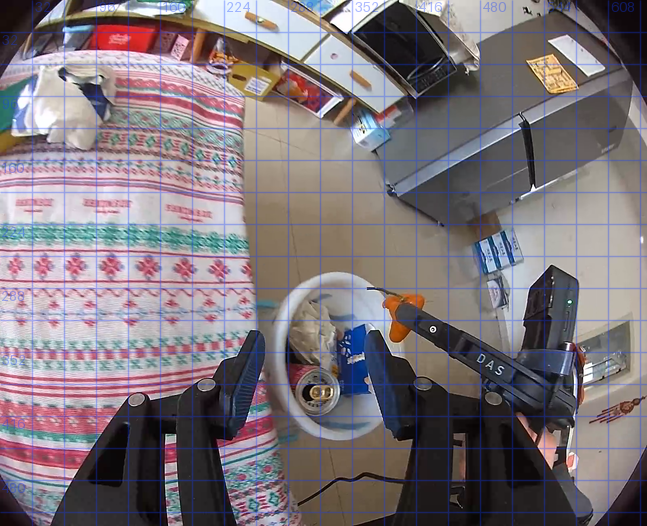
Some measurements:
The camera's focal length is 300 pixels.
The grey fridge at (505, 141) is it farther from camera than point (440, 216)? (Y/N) N
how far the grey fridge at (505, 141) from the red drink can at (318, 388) 45 inches
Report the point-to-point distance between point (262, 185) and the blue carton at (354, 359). 21 inches
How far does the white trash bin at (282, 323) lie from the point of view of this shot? 8 inches
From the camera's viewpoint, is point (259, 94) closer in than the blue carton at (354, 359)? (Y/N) N
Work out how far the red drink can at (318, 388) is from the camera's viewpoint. 8 inches
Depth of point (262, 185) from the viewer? 26 inches
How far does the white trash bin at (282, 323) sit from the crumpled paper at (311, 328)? 3 inches
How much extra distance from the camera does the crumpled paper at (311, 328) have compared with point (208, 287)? 5 inches
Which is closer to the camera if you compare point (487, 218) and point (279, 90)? Point (279, 90)
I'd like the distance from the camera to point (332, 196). 33 inches
